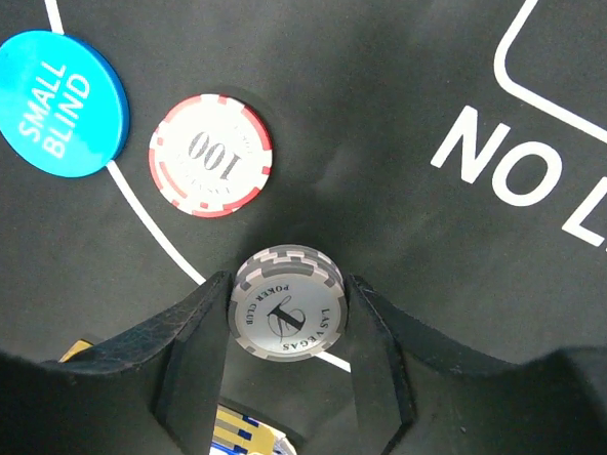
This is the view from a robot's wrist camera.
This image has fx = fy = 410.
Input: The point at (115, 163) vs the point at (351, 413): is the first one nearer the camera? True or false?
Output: True.
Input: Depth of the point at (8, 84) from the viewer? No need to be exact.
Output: 0.14 meters.
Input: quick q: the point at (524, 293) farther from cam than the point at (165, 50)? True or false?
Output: True.
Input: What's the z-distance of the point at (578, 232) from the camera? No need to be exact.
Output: 0.14 meters.
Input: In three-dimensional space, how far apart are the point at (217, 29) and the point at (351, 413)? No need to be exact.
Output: 0.17 meters.
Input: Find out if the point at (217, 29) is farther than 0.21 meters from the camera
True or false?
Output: False.
